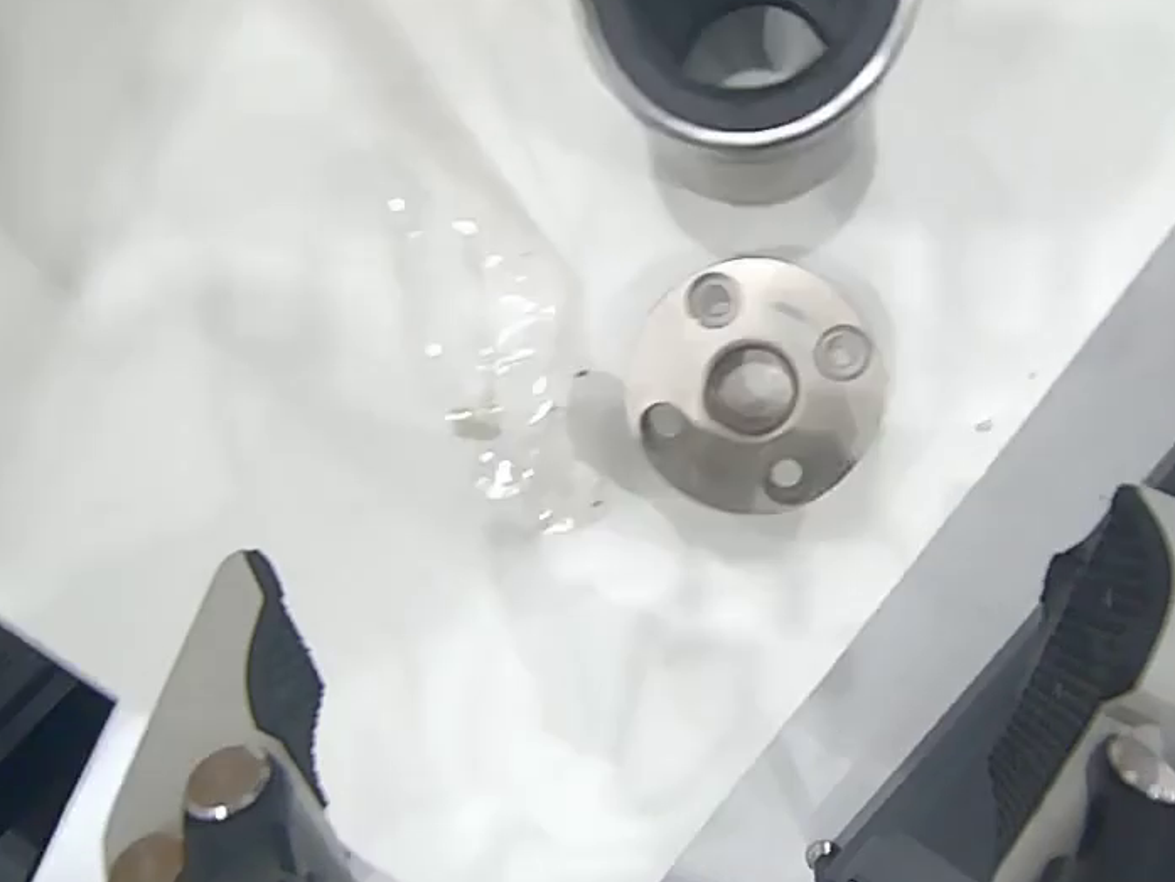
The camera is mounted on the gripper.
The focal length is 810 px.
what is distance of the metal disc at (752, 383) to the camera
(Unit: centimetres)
17.6cm.

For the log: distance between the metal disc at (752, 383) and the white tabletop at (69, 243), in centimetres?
Around 18.8cm.

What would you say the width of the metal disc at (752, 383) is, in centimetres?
Just about 5.6cm.

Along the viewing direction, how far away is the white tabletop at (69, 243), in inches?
Looks like 8.2in.

